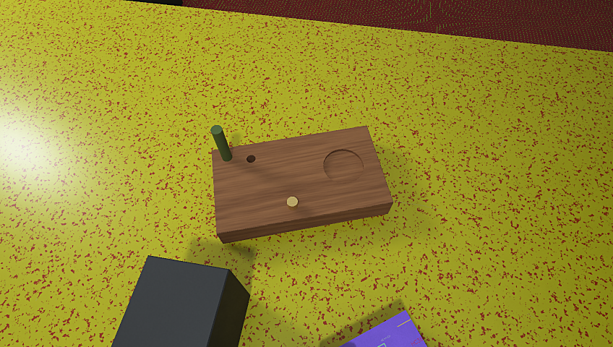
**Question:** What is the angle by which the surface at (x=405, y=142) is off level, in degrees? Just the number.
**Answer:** 0

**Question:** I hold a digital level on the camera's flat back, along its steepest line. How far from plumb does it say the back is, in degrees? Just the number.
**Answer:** 60

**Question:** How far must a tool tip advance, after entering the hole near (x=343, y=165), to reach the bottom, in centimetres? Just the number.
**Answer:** 0.3

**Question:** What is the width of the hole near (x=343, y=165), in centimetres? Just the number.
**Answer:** 4.1

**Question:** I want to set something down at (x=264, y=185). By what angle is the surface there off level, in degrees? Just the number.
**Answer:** 0

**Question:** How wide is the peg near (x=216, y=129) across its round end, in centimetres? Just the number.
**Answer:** 1.1

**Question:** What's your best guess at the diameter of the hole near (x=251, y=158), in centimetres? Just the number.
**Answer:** 0.9

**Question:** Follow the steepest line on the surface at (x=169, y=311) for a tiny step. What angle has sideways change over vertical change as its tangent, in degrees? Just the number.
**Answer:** 90

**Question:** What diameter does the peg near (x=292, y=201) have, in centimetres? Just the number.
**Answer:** 1.0

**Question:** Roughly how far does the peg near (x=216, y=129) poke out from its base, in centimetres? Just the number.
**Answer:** 4.7

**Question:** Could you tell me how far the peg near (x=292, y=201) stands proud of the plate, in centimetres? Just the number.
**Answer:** 0.9

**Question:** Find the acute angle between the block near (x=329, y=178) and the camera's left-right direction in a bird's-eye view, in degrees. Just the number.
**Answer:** 11

